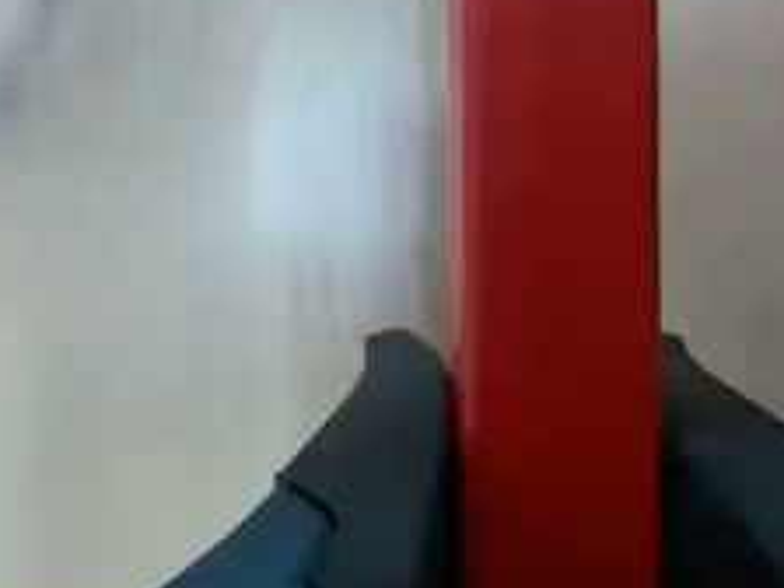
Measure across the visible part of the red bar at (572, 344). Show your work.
True span ≈ 1.4 cm
Endpoints: (456, 344), (656, 344)
Span in pixels = 656 - 456 = 200 px
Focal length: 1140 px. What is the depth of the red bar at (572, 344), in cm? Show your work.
Distance from the camera = focal length · true span / span in pixels = 1140 · 1.4 / 200 = 8.0 cm
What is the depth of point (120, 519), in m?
0.14
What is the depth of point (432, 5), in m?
0.13
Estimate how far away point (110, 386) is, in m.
0.14
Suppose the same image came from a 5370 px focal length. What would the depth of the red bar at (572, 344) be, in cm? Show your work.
Distance from the camera = focal length · true span / span in pixels = 5370 · 1.4 / 200 = 37.6 cm
